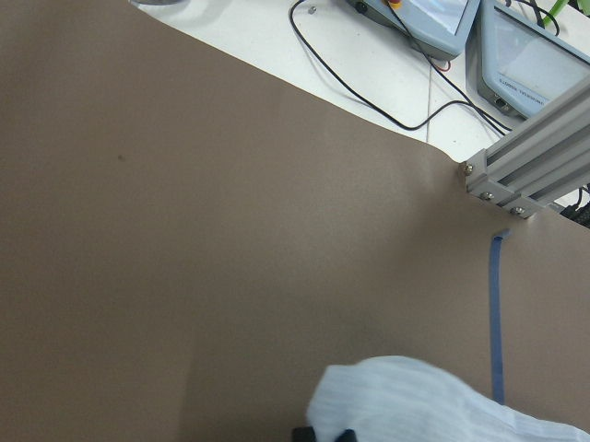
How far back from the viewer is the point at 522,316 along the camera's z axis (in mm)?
323

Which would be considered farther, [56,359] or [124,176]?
[124,176]

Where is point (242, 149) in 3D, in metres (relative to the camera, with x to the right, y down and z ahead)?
(-0.035, -0.049, 0.287)

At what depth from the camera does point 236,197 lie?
0.885ft

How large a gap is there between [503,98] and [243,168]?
1.563 ft

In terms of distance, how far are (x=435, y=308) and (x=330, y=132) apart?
5.88 inches

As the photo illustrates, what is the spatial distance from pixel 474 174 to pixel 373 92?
0.226 m

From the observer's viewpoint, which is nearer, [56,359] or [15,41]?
[56,359]

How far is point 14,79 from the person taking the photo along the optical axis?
0.244 metres

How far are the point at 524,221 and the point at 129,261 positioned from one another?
318mm

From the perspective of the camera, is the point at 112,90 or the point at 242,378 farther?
the point at 112,90

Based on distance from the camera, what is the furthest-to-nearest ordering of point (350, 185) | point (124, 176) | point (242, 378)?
point (350, 185)
point (124, 176)
point (242, 378)

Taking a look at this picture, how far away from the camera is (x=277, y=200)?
0.922 ft

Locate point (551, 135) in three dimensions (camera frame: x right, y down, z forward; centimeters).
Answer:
(17.3, -5.9, 28.8)

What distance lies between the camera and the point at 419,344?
0.910ft

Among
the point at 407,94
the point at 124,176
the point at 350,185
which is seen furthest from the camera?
the point at 407,94

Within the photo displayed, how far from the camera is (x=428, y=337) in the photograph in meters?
0.282

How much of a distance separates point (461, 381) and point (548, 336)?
100 millimetres

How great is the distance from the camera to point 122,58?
28.0 cm

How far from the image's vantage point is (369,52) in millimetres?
560

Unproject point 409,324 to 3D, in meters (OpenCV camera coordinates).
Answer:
(0.075, 0.067, 0.281)

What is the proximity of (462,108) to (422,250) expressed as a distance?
0.356 m

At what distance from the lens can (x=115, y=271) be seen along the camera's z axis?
22.4cm
